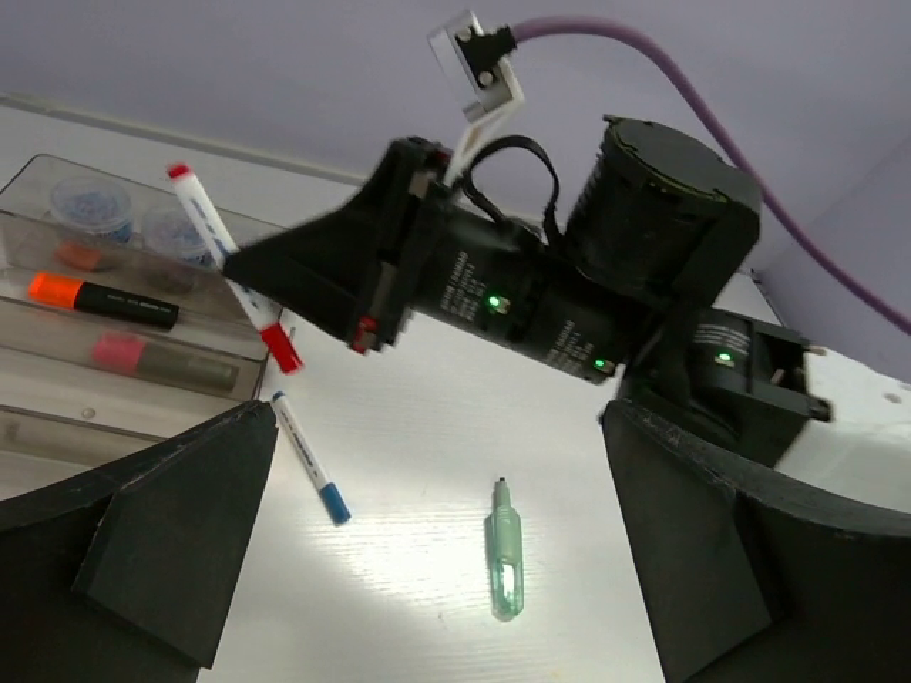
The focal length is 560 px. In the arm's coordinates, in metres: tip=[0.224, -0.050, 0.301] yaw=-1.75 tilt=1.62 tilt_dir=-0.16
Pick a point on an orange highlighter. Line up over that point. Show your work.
Orange highlighter: pixel (54, 290)
Spot straight below the gripper: (279, 662)
Error right in the image ≈ -0.226 m
Error up in the image ≈ 0.236 m
Image right, in the arm's axes = (cos(yaw), sin(yaw)) = (cos(-1.75), sin(-1.75)) = (-0.178, -0.984)
Image up, in the arm's axes = (-sin(yaw), cos(yaw)) = (0.984, -0.178)
Move = error right × image right + error up × image up = -0.226 × (-0.178, -0.984) + 0.236 × (0.984, -0.178) = (0.272, 0.180) m
New position = tip + move = (0.224, -0.050) + (0.272, 0.180) = (0.496, 0.130) m
Distance to move = √(0.272² + 0.180²) = 0.326 m
Lined up to begin with (within 0.02 m)? 0.326 ≥ 0.02, so no
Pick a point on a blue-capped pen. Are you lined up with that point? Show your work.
Blue-capped pen: pixel (336, 508)
Spot straight below the gripper: (279, 662)
Error right in the image ≈ 0.021 m
Error up in the image ≈ 0.107 m
Image right, in the arm's axes = (cos(yaw), sin(yaw)) = (cos(-1.75), sin(-1.75)) = (-0.178, -0.984)
Image up, in the arm's axes = (-sin(yaw), cos(yaw)) = (0.984, -0.178)
Move = error right × image right + error up × image up = 0.021 × (-0.178, -0.984) + 0.107 × (0.984, -0.178) = (0.102, -0.040) m
New position = tip + move = (0.224, -0.050) + (0.102, -0.040) = (0.326, -0.090) m
Distance to move = √(0.102² + (-0.040)²) = 0.110 m
Lined up (within 0.02 m)? 0.110 ≥ 0.02, so no
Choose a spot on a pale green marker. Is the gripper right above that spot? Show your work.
Pale green marker: pixel (504, 525)
Spot straight below the gripper: (279, 662)
Error right in the image ≈ 0.167 m
Error up in the image ≈ 0.119 m
Image right, in the arm's axes = (cos(yaw), sin(yaw)) = (cos(-1.75), sin(-1.75)) = (-0.178, -0.984)
Image up, in the arm's axes = (-sin(yaw), cos(yaw)) = (0.984, -0.178)
Move = error right × image right + error up × image up = 0.167 × (-0.178, -0.984) + 0.119 × (0.984, -0.178) = (0.087, -0.186) m
New position = tip + move = (0.224, -0.050) + (0.087, -0.186) = (0.311, -0.236) m
Distance to move = √(0.087² + (-0.186)²) = 0.205 m
Lined up (within 0.02 m)? 0.205 ≥ 0.02, so no
